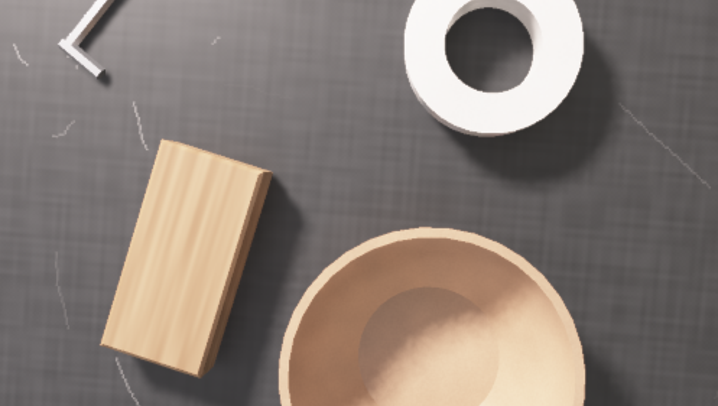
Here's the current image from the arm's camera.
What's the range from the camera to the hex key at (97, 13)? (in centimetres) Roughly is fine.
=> It's 27 cm away.
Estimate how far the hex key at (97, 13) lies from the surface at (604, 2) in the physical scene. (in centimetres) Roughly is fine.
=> Somewhere around 18 cm.
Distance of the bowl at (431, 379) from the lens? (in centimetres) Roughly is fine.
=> Estimated at 27 cm.
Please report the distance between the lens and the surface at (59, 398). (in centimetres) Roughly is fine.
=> Approximately 28 cm.
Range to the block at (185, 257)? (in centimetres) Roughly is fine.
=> Depth: 26 cm.
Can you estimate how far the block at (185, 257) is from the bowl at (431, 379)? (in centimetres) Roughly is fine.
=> Straight line: 9 cm.
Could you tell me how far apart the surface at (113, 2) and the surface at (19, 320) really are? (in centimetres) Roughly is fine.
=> I'd say 12 cm.
